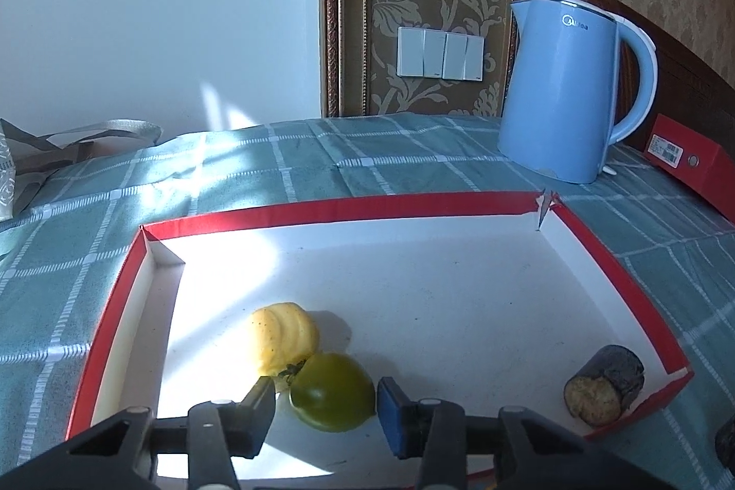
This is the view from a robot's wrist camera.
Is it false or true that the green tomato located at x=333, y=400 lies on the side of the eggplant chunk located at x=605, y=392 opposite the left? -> false
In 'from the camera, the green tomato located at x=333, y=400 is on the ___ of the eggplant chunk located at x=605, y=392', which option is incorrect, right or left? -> right
